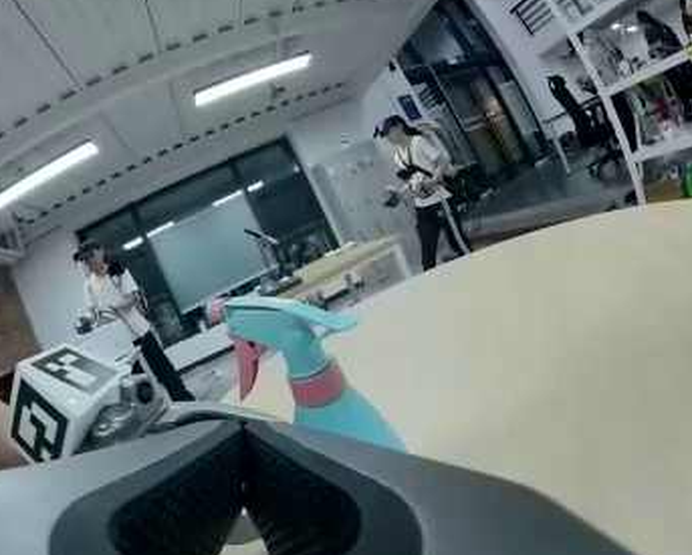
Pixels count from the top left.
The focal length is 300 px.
Input: Say whether point <158, 51> is located less than 4 m from the camera that shot this.
Output: yes
Input: What's the range from the camera to point <216, 388>? Use a full sentence.
Output: Point <216, 388> sits 2.76 m from the camera.
Input: Point <422, 287> — depth? Use a full sentence.
Output: Point <422, 287> lies at roughly 0.78 m from the camera.
Input: Can you tell how far point <406, 210> is from the camera? Use a full sentence.
Output: The distance from the camera to point <406, 210> is 4.48 m.
Input: Distance of point <422, 287> relative to point <83, 11>? Use a full sentence.
Output: Measured point to point, point <83, 11> and point <422, 287> are 2.39 m apart.
Input: Does the gap between the lens and point <33, 208> exceed 1 m?
Output: yes
